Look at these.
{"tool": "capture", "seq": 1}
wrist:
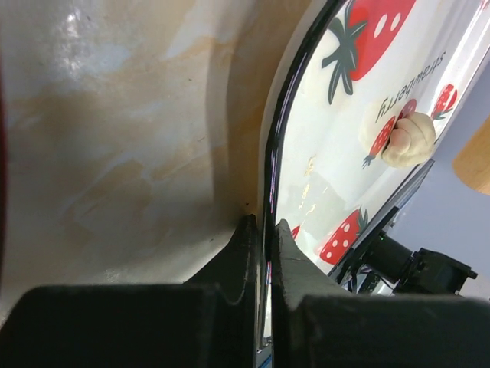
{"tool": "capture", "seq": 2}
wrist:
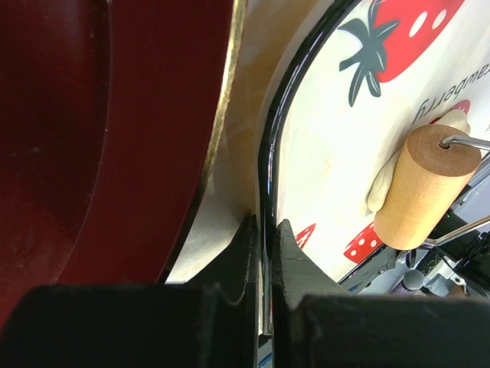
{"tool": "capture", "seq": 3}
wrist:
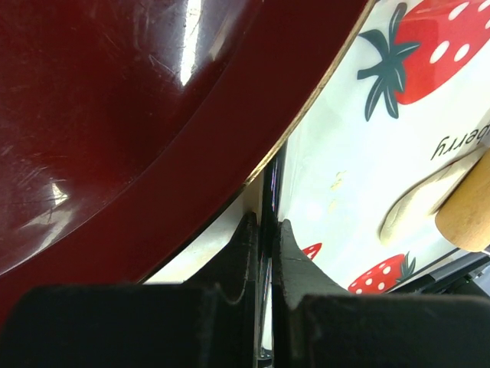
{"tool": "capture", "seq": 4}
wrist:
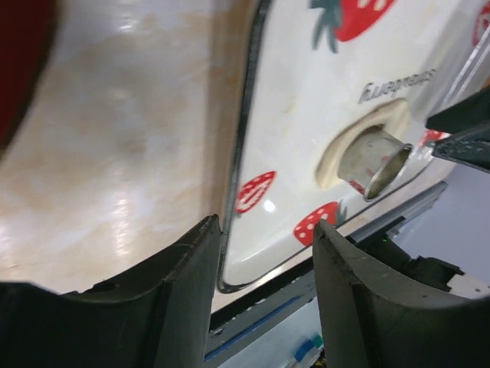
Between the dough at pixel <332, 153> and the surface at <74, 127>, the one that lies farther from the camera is the dough at pixel <332, 153>.
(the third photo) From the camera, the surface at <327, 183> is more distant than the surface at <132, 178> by 5.0 centimetres.
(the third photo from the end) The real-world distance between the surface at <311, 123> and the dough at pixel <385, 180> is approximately 11.8 centimetres.
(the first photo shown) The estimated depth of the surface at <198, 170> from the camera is 10.2 centimetres.
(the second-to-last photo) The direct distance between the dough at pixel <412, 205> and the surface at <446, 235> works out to 6.3 centimetres.
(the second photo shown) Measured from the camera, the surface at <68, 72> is 6.5 centimetres away.
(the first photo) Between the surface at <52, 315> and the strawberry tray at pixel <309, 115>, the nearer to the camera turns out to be the surface at <52, 315>.
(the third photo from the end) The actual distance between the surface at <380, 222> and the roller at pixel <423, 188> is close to 6.4 centimetres.
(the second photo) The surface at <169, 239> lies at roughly 7.4 centimetres from the camera.
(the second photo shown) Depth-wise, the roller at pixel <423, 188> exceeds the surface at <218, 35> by 14.1 centimetres.
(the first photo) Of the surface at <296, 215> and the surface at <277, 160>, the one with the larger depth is the surface at <296, 215>.
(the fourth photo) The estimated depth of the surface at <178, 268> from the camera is 8.9 centimetres.
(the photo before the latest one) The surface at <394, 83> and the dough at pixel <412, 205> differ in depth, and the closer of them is the surface at <394, 83>.
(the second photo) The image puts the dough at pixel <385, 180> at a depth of 21.7 centimetres.
